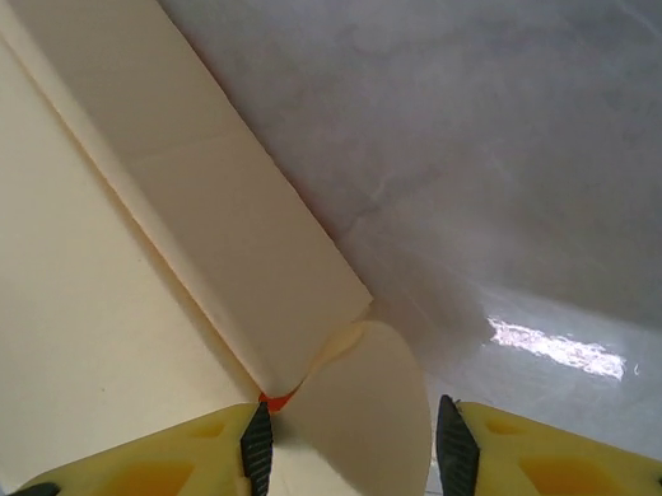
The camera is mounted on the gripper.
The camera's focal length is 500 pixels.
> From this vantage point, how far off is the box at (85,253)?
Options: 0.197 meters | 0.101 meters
0.101 meters
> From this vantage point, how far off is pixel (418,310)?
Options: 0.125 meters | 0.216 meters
0.125 meters
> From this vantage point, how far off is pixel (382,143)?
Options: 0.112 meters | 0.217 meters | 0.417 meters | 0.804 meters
0.112 meters
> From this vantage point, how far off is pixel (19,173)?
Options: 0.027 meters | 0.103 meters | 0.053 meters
0.103 meters
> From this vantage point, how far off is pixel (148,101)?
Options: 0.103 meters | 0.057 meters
0.103 meters
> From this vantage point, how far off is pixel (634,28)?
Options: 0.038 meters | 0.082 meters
0.082 meters
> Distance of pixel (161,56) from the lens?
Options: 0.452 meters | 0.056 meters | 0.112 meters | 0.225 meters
0.112 meters
